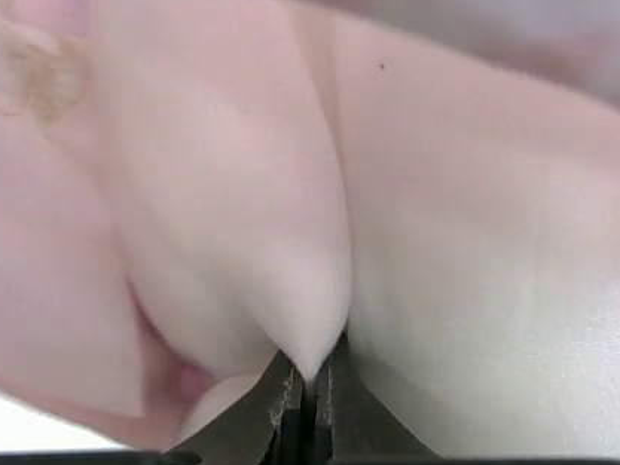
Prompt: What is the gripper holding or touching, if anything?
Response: A fold of pale, soft-looking material

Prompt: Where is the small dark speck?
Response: The small dark speck is on the pale surface, near the top of the picture.

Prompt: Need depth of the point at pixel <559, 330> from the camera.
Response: Approx. 0.137 m

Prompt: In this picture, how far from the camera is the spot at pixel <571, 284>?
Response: Approx. 0.139 m

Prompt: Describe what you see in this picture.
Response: It is a blurry close-up of smooth, pale pinkish material with folds, with dark gripper fingers meeting at the bottom.

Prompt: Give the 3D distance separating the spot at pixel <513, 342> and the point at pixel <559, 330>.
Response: Approx. 0.012 m

